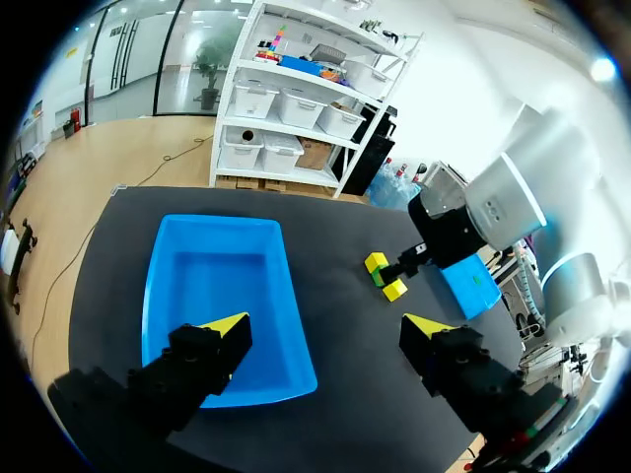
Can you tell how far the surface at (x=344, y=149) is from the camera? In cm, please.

182.8 centimetres or so.

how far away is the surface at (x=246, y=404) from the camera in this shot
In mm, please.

That's 131 millimetres.

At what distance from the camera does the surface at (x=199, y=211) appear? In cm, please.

That's 33.4 centimetres.

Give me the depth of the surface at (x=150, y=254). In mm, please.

It's 239 millimetres away.

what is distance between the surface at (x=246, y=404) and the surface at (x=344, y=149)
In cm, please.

approx 199.2 centimetres

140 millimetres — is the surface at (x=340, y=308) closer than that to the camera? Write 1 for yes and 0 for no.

0

